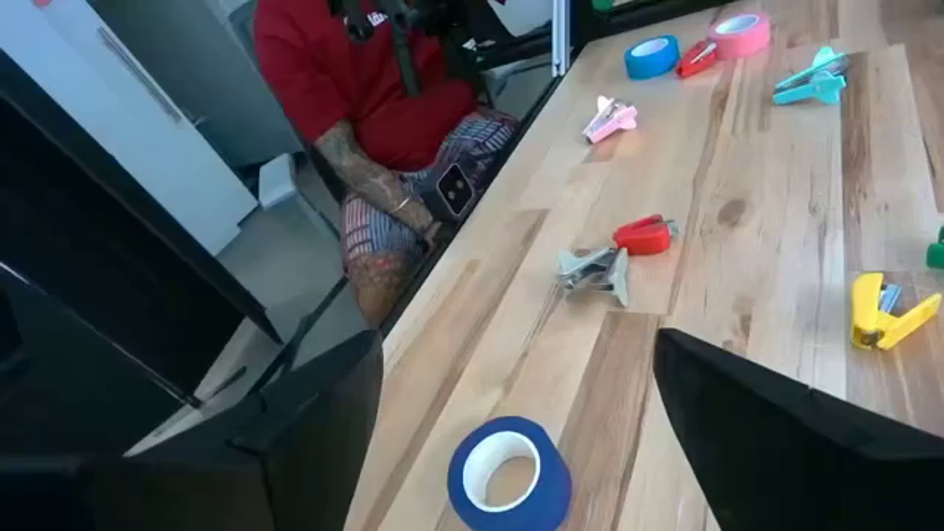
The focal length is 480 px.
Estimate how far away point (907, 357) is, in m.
0.228
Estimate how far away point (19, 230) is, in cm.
116.9
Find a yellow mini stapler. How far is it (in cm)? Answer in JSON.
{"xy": [879, 329], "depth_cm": 23.0}
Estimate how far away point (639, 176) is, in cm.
42.4
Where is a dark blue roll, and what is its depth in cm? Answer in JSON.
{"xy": [552, 486], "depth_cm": 23.2}
